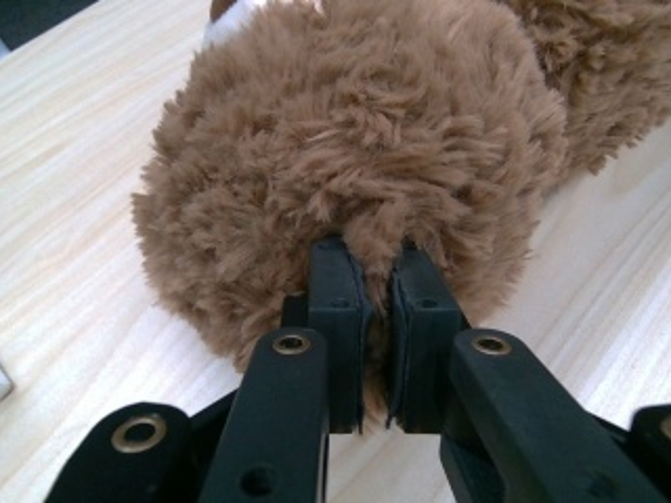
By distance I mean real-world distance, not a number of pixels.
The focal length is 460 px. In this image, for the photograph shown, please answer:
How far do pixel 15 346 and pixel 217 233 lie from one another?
0.144 m

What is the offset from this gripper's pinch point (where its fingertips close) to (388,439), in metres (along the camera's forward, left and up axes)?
(0.051, -0.012, -0.061)

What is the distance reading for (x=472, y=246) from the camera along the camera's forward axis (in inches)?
4.20

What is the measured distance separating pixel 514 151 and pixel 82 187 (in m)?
0.221

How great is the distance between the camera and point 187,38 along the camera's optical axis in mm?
297

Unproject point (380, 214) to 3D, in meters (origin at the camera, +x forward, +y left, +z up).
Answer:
(0.097, -0.010, 0.008)

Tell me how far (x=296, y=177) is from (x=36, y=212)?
0.199m

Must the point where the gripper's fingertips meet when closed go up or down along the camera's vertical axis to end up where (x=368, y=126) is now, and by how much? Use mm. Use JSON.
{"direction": "up", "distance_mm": 33}

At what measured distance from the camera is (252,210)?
107 mm

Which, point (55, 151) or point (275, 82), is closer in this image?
point (275, 82)

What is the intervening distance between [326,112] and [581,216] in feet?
0.497

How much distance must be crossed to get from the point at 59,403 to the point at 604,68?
0.247m

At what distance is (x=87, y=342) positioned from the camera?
192 millimetres

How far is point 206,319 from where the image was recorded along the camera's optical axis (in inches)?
5.22

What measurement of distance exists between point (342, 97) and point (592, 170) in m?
0.152

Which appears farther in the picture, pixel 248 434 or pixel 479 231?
pixel 479 231

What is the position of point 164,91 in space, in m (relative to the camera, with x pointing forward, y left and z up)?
(0.272, 0.104, 0.097)

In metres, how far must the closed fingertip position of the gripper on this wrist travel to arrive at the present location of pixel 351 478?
0.086

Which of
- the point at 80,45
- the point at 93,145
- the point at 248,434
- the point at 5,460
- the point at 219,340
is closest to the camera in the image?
the point at 248,434

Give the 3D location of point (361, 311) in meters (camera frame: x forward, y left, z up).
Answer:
(0.080, -0.005, -0.010)

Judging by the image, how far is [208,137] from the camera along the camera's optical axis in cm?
11.1

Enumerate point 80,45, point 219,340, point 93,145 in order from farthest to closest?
1. point 80,45
2. point 93,145
3. point 219,340

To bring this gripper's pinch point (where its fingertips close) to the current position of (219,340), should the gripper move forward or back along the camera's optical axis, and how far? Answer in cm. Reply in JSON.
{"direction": "forward", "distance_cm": 2.0}

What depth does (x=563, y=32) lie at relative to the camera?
0.162 metres

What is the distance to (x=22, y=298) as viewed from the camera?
0.206 meters

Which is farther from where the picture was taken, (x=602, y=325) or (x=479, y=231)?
(x=602, y=325)

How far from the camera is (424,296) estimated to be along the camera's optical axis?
0.083 meters
